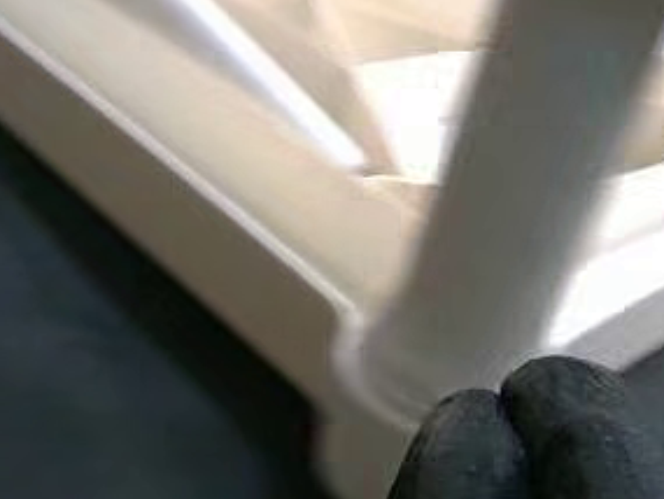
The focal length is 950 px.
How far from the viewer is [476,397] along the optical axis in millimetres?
92

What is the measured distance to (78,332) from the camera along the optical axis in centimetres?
25.6

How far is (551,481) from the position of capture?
0.233 feet

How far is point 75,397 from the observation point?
237 millimetres

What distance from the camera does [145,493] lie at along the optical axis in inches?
8.61

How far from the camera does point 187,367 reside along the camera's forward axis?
25.2 cm

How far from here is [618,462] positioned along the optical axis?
0.069 metres

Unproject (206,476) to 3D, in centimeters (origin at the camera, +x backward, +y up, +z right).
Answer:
(-22.5, -5.3, -2.9)

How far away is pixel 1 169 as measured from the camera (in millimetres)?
308

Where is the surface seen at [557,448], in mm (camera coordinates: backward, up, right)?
(-74, -16, 18)

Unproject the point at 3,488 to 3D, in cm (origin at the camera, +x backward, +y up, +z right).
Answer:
(-21.3, -5.2, -7.1)

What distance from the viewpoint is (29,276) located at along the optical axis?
270 millimetres

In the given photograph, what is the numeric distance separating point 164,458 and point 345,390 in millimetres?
51
